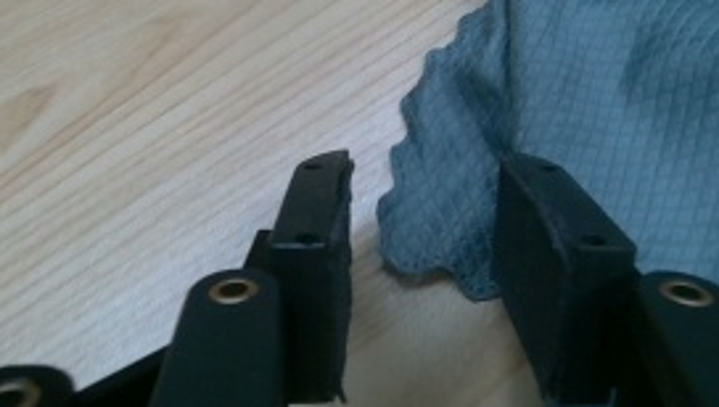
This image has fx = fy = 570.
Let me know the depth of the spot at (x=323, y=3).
13.9 cm.
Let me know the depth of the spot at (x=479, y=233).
10.2 cm.
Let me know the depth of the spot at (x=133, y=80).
13.6 cm.
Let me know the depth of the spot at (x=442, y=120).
11.7 cm.
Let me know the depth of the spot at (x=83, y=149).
13.0 cm.
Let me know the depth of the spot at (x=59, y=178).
12.8 cm.
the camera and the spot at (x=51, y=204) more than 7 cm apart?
Yes.
